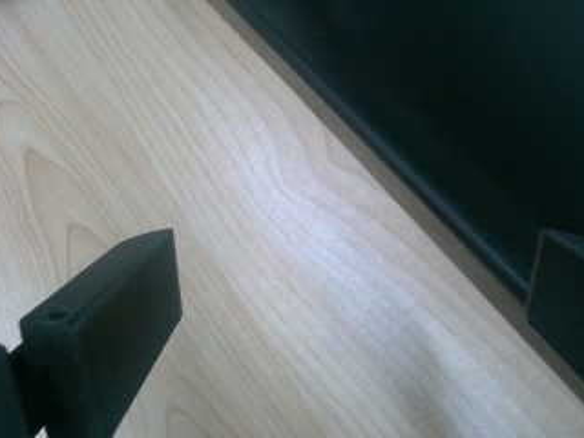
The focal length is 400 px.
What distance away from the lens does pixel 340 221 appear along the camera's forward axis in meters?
0.169

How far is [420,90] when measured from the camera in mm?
187

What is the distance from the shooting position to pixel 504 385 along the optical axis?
139 millimetres

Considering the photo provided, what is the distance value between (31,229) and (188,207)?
0.072 metres

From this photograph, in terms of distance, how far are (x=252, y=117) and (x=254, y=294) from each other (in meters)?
0.089

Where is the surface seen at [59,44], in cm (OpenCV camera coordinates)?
(-13.5, -10.1, 23.8)

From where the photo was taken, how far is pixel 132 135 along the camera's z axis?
0.203m

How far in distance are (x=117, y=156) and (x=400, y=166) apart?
0.135 meters

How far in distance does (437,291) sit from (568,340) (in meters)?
0.074

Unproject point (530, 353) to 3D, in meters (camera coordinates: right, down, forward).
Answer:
(0.089, 0.050, 0.141)

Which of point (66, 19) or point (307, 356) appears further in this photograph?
point (66, 19)

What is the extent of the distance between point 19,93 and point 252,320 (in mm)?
183

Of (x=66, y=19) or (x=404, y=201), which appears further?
(x=66, y=19)

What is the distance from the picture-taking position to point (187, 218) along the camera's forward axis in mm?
180

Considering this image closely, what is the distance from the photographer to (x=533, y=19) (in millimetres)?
200

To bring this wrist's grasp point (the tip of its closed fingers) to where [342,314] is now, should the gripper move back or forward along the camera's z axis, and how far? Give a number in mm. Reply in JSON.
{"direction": "forward", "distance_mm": 43}

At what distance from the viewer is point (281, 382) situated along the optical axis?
5.85 inches

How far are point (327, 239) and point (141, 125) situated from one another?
0.113 metres

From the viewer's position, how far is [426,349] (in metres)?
0.146

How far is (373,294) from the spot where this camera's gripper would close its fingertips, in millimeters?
53

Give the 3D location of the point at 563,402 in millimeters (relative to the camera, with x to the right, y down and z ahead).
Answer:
(97, 66, 135)

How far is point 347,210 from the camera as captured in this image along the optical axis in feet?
0.561

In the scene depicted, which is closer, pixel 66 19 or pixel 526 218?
pixel 526 218

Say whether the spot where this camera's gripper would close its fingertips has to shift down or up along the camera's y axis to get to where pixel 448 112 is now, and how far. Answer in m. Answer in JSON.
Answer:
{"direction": "up", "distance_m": 0.056}

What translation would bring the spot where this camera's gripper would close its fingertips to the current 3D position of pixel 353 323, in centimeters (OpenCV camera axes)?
(0.7, 3.4, 4.1)
